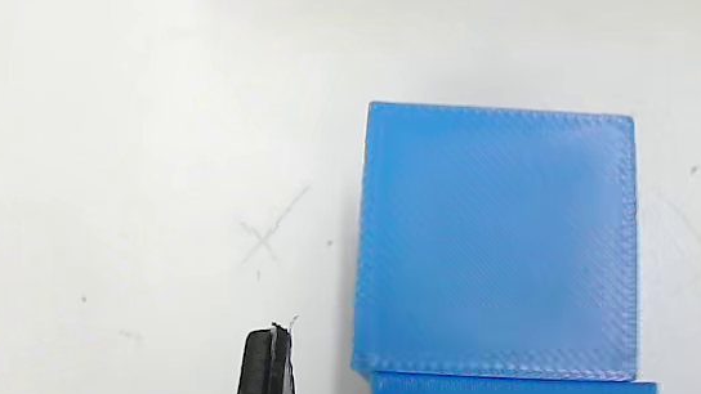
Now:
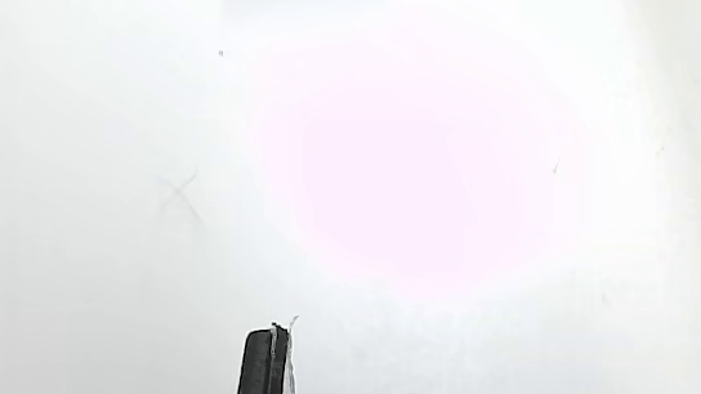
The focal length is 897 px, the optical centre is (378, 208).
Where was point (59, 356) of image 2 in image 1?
out of view
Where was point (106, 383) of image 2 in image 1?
out of view
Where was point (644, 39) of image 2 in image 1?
out of view
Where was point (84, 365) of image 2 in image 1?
out of view
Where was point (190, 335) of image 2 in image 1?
out of view
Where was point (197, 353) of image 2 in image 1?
out of view
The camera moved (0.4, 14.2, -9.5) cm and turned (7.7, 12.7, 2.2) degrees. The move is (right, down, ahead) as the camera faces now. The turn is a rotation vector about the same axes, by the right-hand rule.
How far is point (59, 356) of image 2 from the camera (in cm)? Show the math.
Match in image 1: out of view, so can't triangulate
Estimated depth ≈ 21.9 cm
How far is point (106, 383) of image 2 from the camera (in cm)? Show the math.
Match in image 1: out of view, so can't triangulate
Estimated depth ≈ 21.8 cm
